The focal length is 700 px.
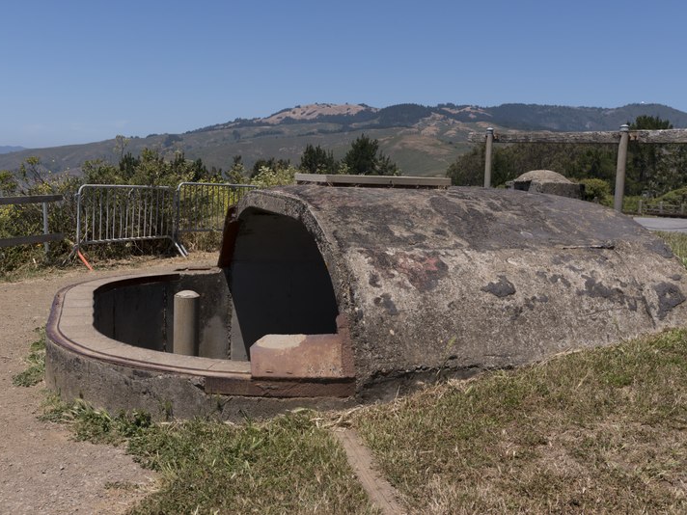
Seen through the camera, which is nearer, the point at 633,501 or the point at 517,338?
the point at 633,501

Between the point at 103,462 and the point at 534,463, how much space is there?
7.32 ft

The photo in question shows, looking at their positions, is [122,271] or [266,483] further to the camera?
[122,271]

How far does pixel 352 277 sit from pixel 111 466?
65.1 inches

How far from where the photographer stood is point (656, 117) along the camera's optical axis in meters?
55.5

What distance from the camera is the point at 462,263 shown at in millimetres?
4371

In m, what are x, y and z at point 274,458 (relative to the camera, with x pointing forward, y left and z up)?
(3.48, 0.34, -0.99)

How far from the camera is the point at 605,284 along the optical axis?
15.0ft

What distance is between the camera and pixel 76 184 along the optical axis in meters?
12.0

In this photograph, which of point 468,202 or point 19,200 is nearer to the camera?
point 468,202

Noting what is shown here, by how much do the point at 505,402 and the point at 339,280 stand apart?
1.15 metres

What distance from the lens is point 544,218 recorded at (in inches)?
208

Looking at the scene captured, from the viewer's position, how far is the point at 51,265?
10916 millimetres

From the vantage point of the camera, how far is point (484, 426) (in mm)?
3559

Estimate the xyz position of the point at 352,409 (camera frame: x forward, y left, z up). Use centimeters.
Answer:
(391, -5, -85)

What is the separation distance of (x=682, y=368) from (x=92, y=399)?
11.7 ft

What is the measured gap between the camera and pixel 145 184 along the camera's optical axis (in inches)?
499

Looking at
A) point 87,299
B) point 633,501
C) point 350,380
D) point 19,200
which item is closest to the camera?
point 633,501

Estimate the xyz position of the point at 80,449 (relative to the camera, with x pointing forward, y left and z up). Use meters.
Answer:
(3.96, 1.48, -1.08)

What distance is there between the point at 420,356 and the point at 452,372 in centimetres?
22

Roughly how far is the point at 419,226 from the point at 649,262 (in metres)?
1.67

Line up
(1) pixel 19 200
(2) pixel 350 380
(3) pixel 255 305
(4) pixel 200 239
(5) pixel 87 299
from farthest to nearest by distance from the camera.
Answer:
(4) pixel 200 239
(1) pixel 19 200
(3) pixel 255 305
(5) pixel 87 299
(2) pixel 350 380

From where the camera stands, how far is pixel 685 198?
37.6 meters
